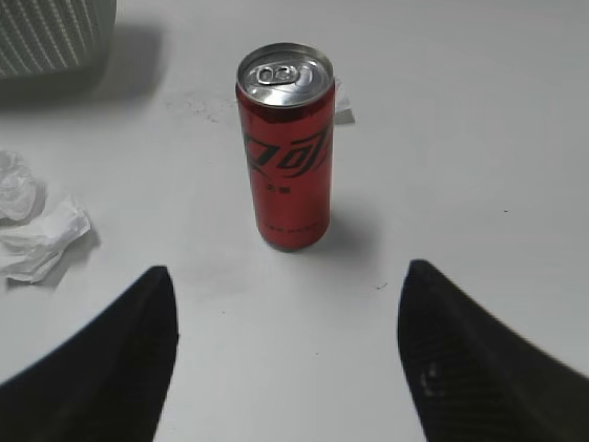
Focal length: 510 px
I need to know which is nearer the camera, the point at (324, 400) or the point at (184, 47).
the point at (324, 400)
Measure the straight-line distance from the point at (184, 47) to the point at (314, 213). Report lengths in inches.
~11.1 inches
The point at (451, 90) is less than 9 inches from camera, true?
no
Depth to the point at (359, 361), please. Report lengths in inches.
~13.1 inches
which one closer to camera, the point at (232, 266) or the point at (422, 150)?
the point at (232, 266)
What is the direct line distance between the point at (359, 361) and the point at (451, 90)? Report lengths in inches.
~11.0 inches
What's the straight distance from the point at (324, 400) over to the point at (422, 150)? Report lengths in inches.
~8.8 inches
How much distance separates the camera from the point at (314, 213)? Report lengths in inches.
~13.9 inches
